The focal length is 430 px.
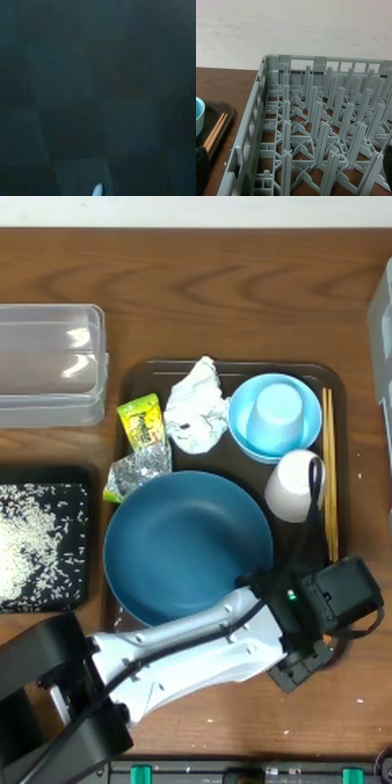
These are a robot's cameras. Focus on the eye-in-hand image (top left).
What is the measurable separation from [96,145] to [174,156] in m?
0.017

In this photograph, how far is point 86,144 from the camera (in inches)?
3.82

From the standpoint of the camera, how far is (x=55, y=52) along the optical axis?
9.5 cm

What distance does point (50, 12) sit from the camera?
0.305ft

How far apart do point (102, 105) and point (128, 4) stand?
0.021 m

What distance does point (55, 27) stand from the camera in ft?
0.307

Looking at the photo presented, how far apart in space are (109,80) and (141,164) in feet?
0.063

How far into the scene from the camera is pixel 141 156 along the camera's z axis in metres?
0.094

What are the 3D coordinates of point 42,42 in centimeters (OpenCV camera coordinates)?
(-1.0, -1.1, 9.5)

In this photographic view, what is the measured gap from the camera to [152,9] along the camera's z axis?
0.286 ft

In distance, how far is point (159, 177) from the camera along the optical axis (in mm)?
94

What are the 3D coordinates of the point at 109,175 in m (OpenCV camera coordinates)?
(0.003, 0.017, 0.097)

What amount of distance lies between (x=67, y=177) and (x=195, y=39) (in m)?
0.041

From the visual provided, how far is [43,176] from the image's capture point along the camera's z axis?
0.101 meters

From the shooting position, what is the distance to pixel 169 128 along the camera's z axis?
0.091 metres

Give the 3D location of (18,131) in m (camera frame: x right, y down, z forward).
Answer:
(-0.016, 0.007, 0.101)

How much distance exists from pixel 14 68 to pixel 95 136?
21 millimetres
